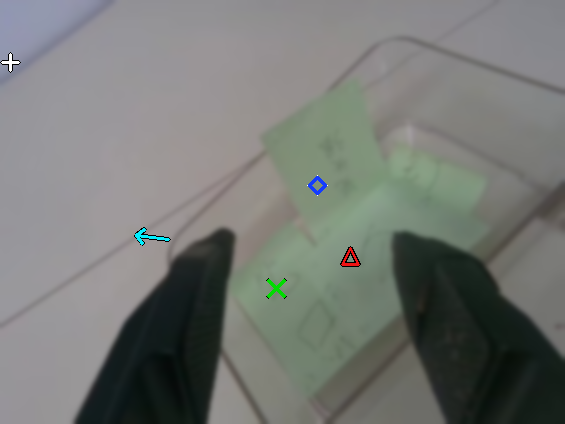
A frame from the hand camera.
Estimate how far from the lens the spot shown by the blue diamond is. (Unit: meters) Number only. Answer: 0.18
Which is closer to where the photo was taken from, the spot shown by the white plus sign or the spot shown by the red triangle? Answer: spot shown by the red triangle
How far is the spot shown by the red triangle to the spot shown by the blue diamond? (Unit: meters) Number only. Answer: 0.04
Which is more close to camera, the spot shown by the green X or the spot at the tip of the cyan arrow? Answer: spot shown by the green X
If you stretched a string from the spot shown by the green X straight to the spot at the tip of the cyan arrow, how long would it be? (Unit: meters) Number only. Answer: 0.13
